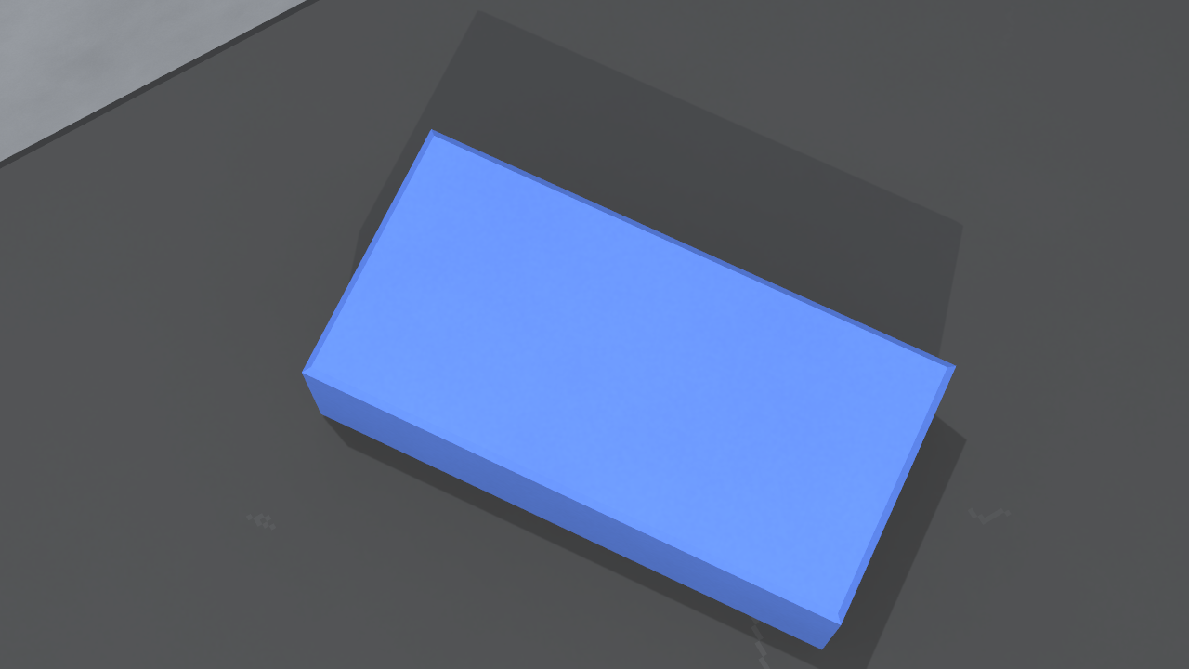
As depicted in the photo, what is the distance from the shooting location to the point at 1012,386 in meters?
0.323

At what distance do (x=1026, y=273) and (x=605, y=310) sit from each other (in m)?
0.070

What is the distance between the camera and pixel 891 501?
11.52 inches

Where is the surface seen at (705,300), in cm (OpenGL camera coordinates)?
(1.5, 0.5, -30.0)

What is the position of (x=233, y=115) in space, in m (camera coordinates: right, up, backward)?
(-0.056, 0.034, -0.334)

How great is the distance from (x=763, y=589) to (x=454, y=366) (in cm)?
5.2

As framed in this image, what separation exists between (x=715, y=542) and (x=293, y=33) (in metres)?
0.109

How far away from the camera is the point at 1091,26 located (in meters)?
0.339

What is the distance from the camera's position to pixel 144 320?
0.325 m

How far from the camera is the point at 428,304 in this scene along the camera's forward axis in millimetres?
299

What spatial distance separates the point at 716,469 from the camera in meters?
0.293

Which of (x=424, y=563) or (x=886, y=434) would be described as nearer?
(x=886, y=434)

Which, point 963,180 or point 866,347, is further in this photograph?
point 963,180

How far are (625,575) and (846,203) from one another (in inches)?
2.62

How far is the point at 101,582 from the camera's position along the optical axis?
314 mm

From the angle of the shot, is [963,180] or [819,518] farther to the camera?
[963,180]

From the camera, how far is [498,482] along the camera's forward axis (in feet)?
1.005
